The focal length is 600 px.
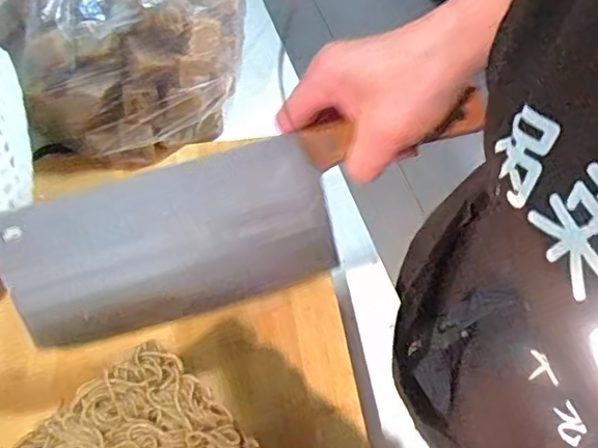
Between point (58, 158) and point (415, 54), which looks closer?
point (415, 54)

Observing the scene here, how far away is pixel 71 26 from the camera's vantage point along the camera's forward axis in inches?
18.86

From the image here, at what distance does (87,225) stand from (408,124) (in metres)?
0.202

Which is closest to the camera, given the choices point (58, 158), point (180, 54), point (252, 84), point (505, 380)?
point (505, 380)

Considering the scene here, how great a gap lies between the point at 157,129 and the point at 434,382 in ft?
1.051

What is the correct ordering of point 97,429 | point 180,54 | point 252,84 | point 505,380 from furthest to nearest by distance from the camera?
point 252,84, point 180,54, point 97,429, point 505,380

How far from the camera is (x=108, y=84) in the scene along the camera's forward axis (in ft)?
1.604

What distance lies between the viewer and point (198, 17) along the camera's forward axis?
0.503m

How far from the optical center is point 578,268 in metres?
0.178

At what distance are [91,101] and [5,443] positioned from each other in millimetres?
267

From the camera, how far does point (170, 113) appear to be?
51.8 centimetres

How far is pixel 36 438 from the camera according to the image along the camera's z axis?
0.344 m

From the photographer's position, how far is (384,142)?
0.353 meters

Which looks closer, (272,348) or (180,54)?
(272,348)

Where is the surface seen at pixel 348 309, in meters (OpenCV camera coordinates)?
(0.038, 0.067, 0.470)

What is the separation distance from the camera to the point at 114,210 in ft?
1.207

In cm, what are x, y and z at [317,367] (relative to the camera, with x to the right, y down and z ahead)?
(1.3, 10.6, 44.6)

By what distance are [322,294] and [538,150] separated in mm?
296

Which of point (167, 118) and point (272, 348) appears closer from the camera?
point (272, 348)

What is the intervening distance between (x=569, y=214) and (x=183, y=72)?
394 mm

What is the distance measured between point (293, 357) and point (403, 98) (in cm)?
21.1

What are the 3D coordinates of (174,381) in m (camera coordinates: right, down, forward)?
(-0.074, 0.094, 0.361)

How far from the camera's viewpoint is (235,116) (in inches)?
27.06
